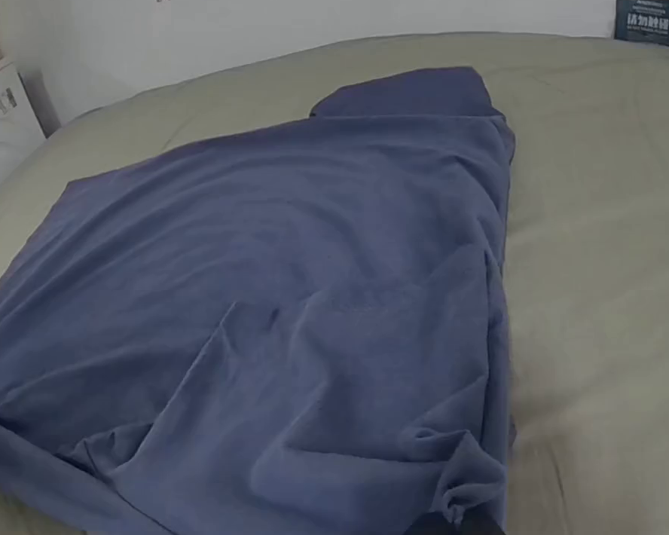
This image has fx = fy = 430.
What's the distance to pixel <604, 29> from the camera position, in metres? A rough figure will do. 0.83 metres
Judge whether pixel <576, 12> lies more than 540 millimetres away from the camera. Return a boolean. true
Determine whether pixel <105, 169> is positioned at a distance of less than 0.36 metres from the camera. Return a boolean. false
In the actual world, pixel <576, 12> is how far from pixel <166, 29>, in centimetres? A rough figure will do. 112 centimetres
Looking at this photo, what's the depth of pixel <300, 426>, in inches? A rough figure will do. 7 inches
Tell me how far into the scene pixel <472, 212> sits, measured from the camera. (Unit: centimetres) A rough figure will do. 27 centimetres
